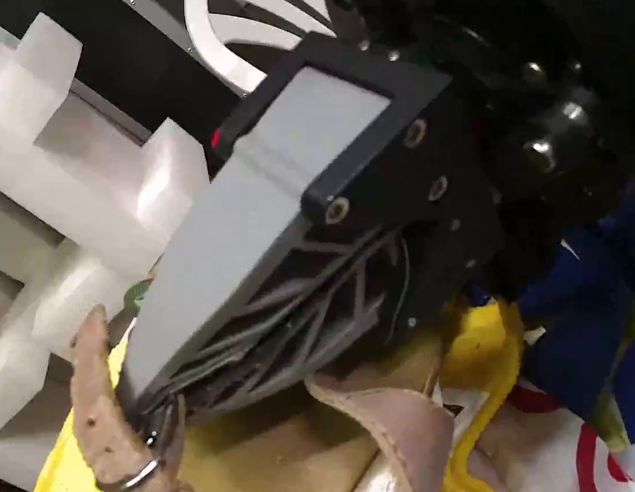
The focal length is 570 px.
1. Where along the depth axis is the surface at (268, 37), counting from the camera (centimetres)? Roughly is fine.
Estimated at 106 cm.
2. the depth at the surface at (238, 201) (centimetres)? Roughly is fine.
About 11 cm.
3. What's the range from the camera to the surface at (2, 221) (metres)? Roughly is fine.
I'd say 0.99 m.
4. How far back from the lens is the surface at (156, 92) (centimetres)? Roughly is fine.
107 cm or so.
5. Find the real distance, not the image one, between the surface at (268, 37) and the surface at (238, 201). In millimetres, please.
Best guess: 1011 mm.
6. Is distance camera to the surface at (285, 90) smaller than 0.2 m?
Yes
